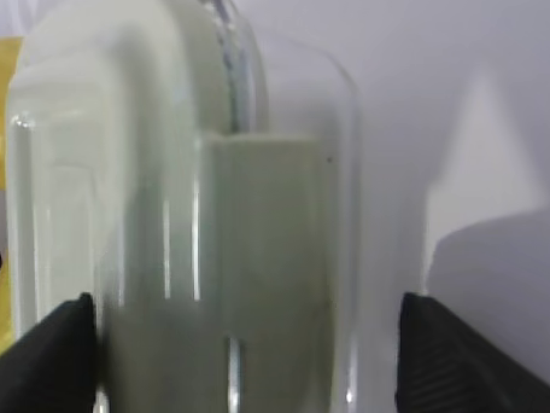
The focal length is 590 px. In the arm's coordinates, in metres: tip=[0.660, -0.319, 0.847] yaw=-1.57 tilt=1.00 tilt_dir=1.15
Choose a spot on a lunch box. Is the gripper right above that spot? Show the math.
Lunch box: pixel (210, 303)
Where the gripper would land: (244, 334)
Gap right in the image ≈ 0.015 m (measured parallel to the ground, though from here the point appears left of the landing spot)
Gap up in the image ≈ 0.012 m
Image right, in the arm's axes = (cos(yaw), sin(yaw)) = (cos(-1.57), sin(-1.57)) = (0.001, -1.000)
Image up, in the arm's axes = (-sin(yaw), cos(yaw)) = (1.000, 0.001)
Move = gap right × image right + gap up × image up = 0.015 × (0.001, -1.000) + 0.012 × (1.000, 0.001) = (0.012, -0.015) m
Target = tip + move = (0.660, -0.319) + (0.012, -0.015) = (0.672, -0.334) m
Length of the move = √(0.012² + (-0.015)²) = 0.019 m
Lined up (within 0.02 m)? 0.019 < 0.02, so yes
